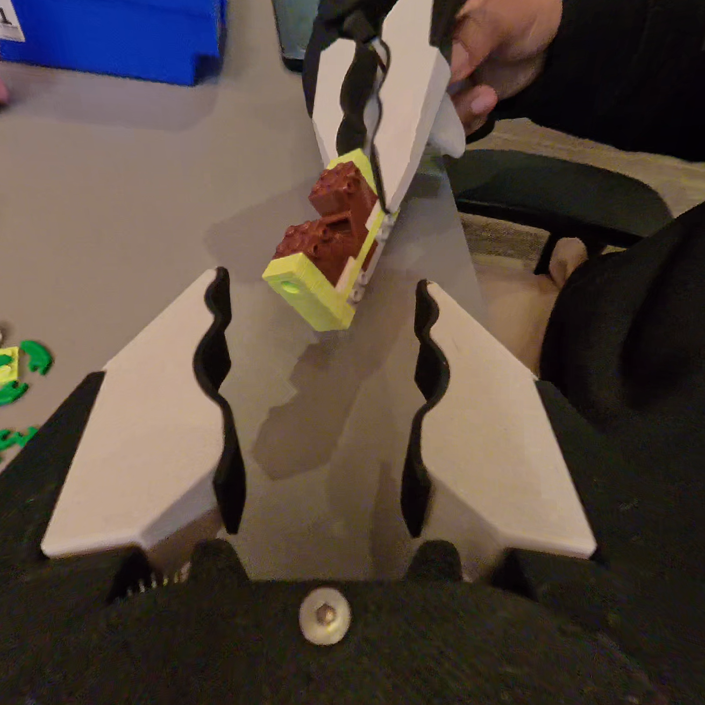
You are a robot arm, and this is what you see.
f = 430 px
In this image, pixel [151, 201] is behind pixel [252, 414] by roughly 5.3 cm.
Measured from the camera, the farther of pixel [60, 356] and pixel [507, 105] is pixel [507, 105].
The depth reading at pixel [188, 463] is 7.3 cm.
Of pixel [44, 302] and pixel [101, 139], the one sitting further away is pixel [101, 139].
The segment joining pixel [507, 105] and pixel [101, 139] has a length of 26.5 cm.
